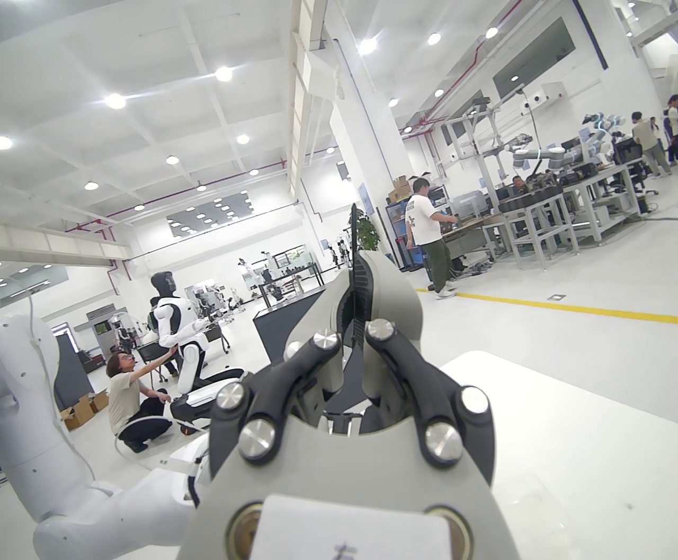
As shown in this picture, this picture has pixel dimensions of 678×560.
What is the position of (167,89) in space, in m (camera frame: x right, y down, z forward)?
(-2.591, -2.478, 3.298)

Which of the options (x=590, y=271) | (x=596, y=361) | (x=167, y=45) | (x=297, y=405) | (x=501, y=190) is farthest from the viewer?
(x=501, y=190)

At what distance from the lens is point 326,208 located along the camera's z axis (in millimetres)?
6190

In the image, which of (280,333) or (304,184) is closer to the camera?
(280,333)

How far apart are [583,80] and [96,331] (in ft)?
34.896

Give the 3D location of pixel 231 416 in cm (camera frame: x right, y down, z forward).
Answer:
(-3.3, 4.1, 6.7)

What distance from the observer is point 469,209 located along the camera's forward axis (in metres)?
4.268

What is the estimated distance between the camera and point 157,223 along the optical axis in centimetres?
607.6

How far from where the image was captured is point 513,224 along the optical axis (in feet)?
11.582

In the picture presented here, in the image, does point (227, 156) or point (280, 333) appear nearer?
point (280, 333)

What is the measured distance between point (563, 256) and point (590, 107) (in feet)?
10.563

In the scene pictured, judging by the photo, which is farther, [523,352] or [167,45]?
[167,45]

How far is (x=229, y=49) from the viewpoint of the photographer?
10.415 ft

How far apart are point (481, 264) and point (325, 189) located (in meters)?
3.928

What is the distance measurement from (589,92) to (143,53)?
6731 millimetres

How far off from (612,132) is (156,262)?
8.795 m

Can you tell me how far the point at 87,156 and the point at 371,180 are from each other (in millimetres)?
4548

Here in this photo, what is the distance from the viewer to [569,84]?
4292 millimetres

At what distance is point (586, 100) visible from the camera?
416.3 centimetres

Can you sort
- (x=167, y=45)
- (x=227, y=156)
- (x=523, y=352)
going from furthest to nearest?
(x=227, y=156)
(x=167, y=45)
(x=523, y=352)

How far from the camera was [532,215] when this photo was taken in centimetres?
314.0

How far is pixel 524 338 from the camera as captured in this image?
6.280 ft

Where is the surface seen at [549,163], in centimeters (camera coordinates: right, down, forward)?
(243.2, -126.8, 306.7)
